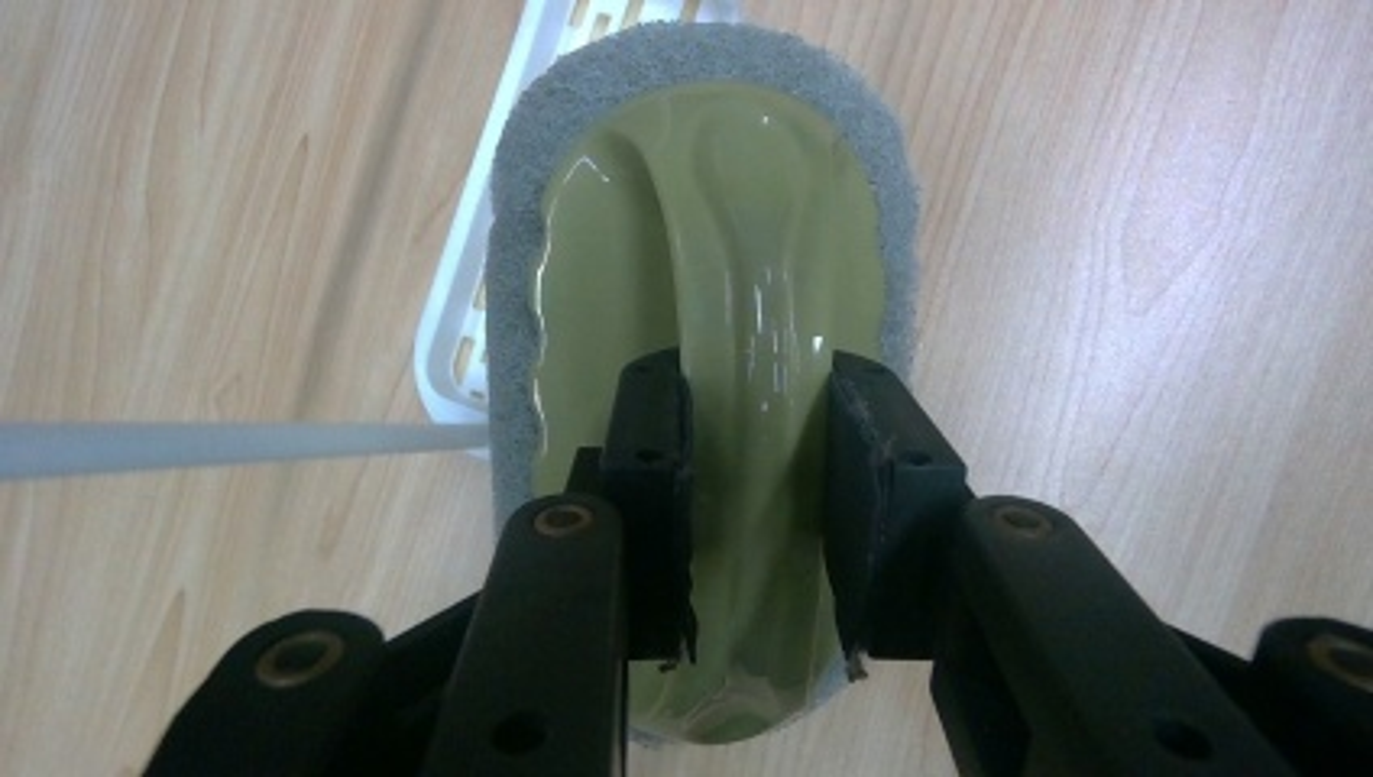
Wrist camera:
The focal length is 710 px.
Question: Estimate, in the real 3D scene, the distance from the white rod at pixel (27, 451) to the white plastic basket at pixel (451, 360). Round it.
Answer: about 14 cm

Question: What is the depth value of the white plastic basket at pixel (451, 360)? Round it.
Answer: about 23 cm

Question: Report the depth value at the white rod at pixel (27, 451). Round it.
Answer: about 9 cm

